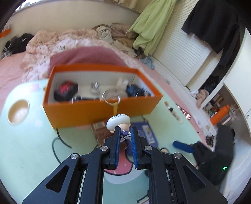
Which has more distance from the camera: the spot at 191,143 or the spot at 184,58? Format: JSON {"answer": "spot at 184,58"}
Say which is nearer to the lens: the spot at 72,64 or the spot at 116,188. Format: JSON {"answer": "spot at 116,188"}
What's the camera depth reading for the spot at 165,106 in m? Round it. Format: JSON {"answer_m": 0.33}
What is the distance between the spot at 72,64 and the spot at 73,151, measured point to point in m? Round it. Format: JSON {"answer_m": 0.18}
Straight-line distance, the spot at 184,58 to the spot at 165,106 in m? Round it. Format: JSON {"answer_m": 0.75}
